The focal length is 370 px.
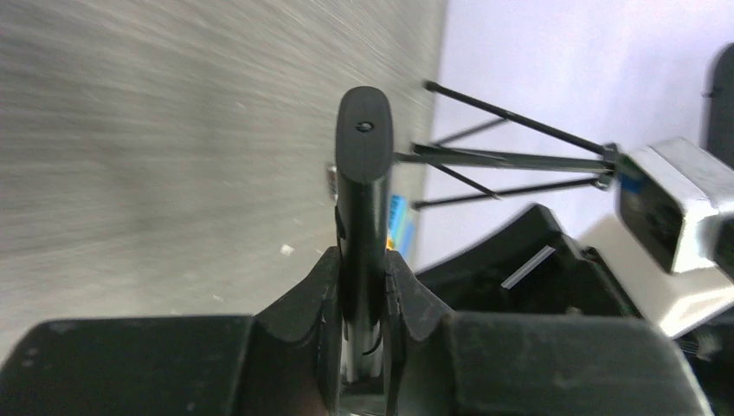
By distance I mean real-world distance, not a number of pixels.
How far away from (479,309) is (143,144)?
197 mm

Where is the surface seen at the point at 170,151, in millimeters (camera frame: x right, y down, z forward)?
(-109, -32, 205)

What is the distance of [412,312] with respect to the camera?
8.2 cm

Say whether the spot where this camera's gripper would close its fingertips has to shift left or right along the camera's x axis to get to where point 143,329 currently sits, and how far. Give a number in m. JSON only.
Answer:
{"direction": "left", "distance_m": 0.017}

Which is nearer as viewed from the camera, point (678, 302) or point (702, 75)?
point (678, 302)

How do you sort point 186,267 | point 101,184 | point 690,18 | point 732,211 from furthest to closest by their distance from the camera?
point 690,18, point 186,267, point 101,184, point 732,211

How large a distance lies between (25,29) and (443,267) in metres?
0.206

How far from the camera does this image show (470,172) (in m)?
0.787

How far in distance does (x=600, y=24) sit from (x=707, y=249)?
2.395 feet

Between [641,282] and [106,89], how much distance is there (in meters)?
0.254

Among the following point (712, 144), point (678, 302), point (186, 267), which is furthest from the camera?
point (712, 144)

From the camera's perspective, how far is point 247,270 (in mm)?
282

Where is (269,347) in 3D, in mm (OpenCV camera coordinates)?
(-11, 16, 43)

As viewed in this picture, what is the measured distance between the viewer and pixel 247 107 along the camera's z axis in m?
0.257

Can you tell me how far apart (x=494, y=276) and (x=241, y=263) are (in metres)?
0.177

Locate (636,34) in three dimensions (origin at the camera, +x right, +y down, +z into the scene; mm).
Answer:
(492, -318, 675)

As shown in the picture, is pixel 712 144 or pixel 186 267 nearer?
pixel 186 267

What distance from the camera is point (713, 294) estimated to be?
0.464ft

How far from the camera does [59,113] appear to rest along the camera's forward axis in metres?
0.153

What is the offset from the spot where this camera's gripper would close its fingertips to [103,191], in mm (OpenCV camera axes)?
(-121, -26, 25)

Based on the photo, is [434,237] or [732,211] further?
[434,237]

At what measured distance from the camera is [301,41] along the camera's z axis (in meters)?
0.304

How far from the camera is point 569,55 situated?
0.712 metres

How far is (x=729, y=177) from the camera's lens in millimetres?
131

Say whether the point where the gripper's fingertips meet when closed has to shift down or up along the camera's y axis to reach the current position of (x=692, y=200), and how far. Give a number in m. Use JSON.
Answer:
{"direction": "up", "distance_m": 0.021}

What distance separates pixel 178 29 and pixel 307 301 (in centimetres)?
18.2

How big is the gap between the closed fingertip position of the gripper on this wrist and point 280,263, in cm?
19.0
